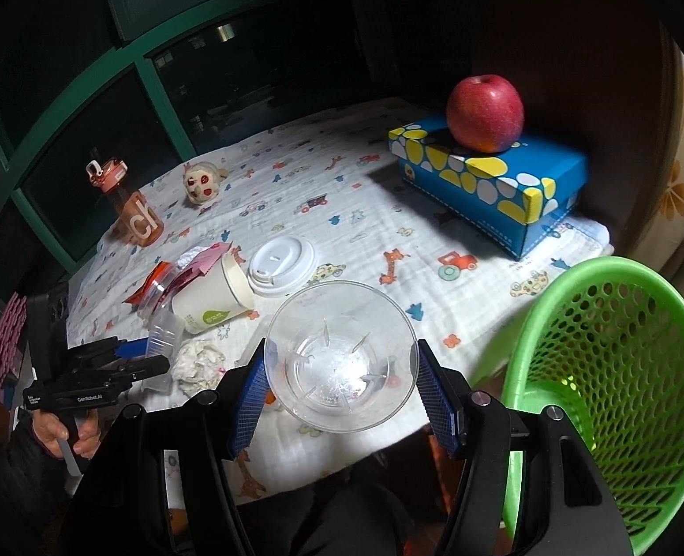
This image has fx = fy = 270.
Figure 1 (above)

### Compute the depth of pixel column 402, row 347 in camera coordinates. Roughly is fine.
around 12 cm

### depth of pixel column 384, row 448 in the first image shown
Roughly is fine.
around 17 cm

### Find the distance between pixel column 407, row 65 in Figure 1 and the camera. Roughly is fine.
around 59 cm

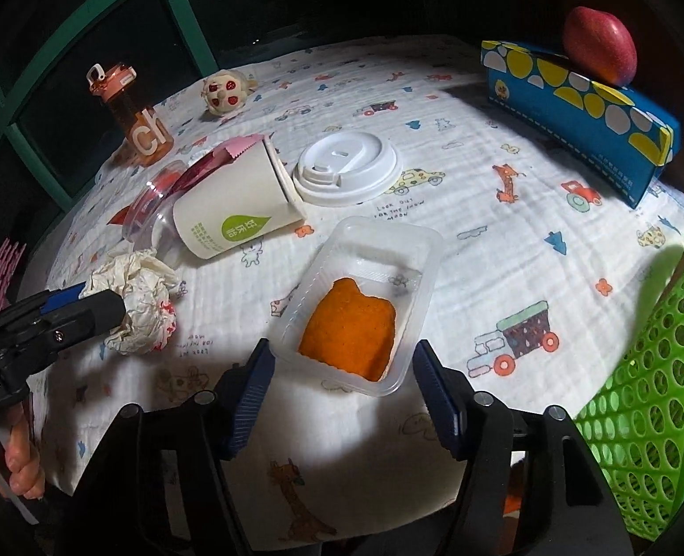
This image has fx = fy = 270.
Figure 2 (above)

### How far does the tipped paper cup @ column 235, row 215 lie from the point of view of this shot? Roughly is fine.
around 16 cm

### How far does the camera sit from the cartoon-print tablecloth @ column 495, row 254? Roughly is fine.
around 14 cm

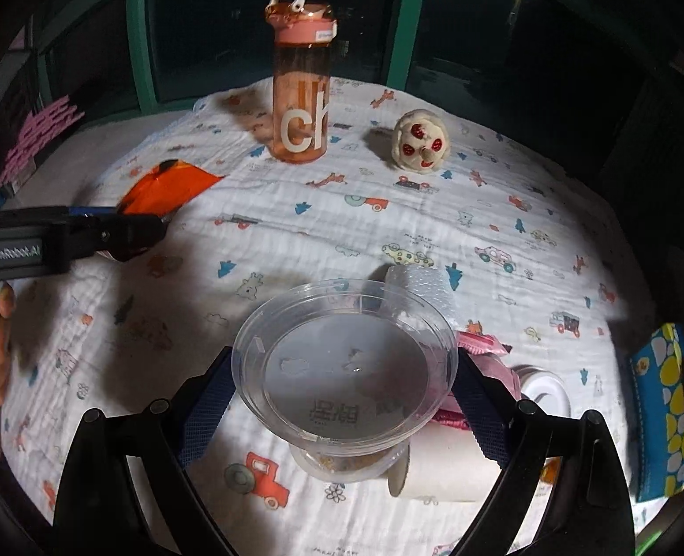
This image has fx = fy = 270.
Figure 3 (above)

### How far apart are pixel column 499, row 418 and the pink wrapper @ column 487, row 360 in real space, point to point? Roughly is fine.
around 8 cm

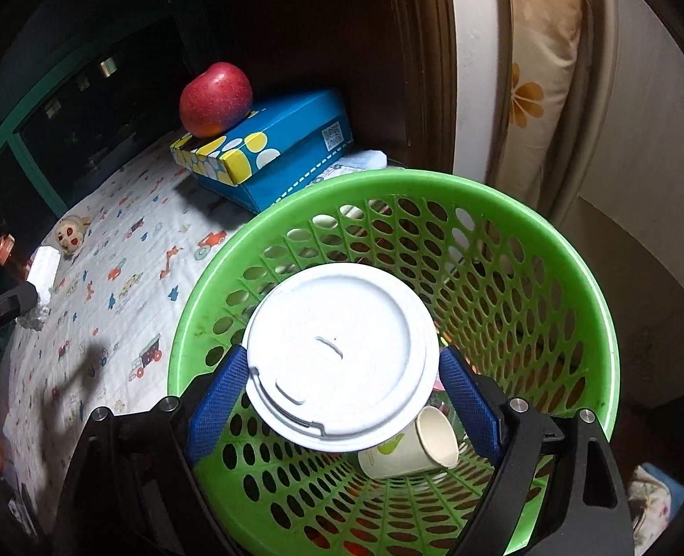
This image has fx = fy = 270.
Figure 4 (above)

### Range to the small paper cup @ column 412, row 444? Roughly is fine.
around 20 cm

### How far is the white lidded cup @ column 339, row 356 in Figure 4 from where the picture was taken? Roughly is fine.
around 11 cm

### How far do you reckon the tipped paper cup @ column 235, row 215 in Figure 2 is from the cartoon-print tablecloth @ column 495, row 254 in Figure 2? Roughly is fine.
around 16 cm

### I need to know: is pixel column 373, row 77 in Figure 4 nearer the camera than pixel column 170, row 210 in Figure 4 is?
yes

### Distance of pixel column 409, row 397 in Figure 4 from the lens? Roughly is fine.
around 9 cm

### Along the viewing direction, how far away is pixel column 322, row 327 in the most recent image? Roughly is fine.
around 12 cm

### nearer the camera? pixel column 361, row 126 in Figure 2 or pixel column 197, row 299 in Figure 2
pixel column 197, row 299 in Figure 2

